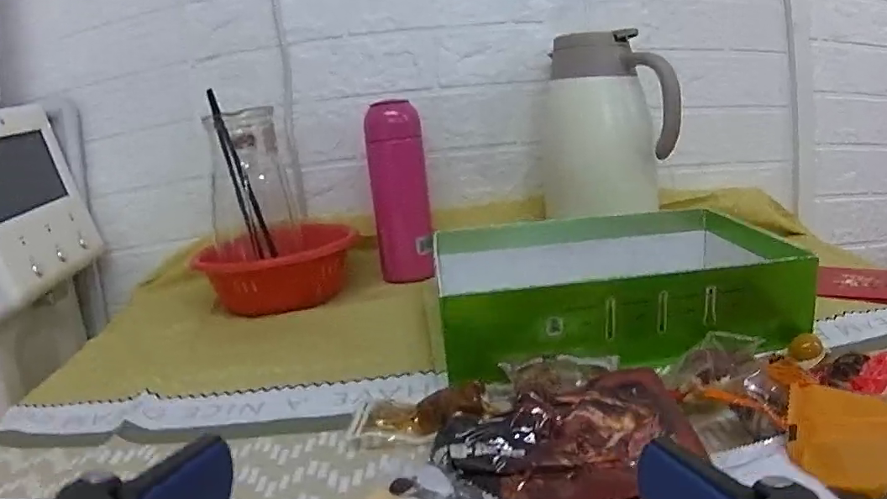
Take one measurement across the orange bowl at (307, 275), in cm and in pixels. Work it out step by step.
True size ≈ 14.3 cm
Opposite edges: (210, 282), (346, 259)
Size in pixels = √((346 - 210)² + (282 - 259)²) = 138 px
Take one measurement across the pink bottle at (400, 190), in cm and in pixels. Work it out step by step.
True size ≈ 6.2 cm
Opposite edges: (372, 194), (427, 187)
Size in pixels = √((427 - 372)² + (194 - 187)²) = 55 px
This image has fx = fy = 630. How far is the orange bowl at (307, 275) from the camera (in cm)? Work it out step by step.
Depth = focal length × true size / size in pixels = 630 × 14.3 / 138 = 65.3 cm
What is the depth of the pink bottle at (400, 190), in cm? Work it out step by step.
Depth = focal length × true size / size in pixels = 630 × 6.2 / 55 = 71.0 cm
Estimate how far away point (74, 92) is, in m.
0.70
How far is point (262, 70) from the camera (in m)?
0.71
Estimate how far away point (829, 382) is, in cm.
32.3
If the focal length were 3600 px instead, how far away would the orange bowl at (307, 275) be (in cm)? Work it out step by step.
Depth = focal length × true size / size in pixels = 3600 × 14.3 / 138 = 373.0 cm
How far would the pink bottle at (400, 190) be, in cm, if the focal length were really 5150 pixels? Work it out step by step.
Depth = focal length × true size / size in pixels = 5150 × 6.2 / 55 = 580.5 cm
